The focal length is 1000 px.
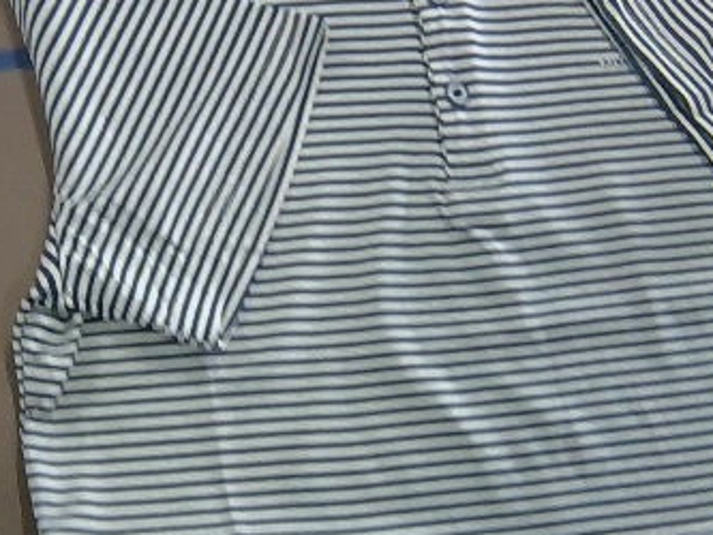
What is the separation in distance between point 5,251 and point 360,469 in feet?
0.60

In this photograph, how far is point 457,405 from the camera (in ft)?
1.49

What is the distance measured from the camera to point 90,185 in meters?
0.44

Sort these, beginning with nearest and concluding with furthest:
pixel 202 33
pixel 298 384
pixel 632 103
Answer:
1. pixel 298 384
2. pixel 202 33
3. pixel 632 103

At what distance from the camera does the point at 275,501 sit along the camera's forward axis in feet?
1.39

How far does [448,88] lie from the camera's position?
0.49m

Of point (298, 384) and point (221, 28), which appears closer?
point (298, 384)

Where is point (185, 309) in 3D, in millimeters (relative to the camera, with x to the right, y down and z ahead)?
(-75, 18, 433)

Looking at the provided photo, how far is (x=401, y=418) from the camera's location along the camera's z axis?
447 millimetres

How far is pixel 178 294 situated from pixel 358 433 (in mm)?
101

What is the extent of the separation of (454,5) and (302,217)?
0.13 meters

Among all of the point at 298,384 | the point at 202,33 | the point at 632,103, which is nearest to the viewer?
the point at 298,384

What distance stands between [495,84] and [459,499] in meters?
0.20

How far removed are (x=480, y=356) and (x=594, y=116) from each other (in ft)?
0.44

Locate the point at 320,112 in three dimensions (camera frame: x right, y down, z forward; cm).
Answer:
(-1.8, -7.2, 47.5)

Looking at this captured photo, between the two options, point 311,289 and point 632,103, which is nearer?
point 311,289

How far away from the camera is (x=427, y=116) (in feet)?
1.60

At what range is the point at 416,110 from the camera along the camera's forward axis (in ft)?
1.60

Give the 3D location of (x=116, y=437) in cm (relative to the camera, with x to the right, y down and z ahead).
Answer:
(-10.3, 7.3, 41.7)

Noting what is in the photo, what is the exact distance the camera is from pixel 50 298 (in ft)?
1.39

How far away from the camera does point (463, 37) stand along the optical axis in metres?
0.50

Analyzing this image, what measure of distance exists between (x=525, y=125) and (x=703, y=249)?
0.340 feet
